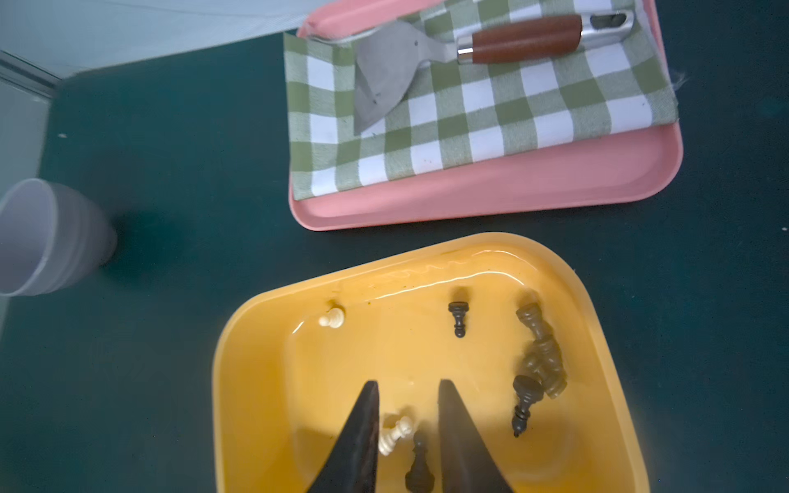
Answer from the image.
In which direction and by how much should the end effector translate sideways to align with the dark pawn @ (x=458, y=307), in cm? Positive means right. +4.4
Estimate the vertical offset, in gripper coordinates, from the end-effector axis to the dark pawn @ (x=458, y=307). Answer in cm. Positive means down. +4.8
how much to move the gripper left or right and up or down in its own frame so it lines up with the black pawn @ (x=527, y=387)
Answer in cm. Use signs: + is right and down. +8.6, +7.9
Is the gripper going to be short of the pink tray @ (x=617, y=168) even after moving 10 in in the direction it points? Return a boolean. false
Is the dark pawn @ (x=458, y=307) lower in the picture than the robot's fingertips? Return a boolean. false
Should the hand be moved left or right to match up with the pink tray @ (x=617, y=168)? right
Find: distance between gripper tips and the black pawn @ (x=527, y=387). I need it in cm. 13.4
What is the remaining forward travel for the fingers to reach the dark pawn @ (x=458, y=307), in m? 0.107
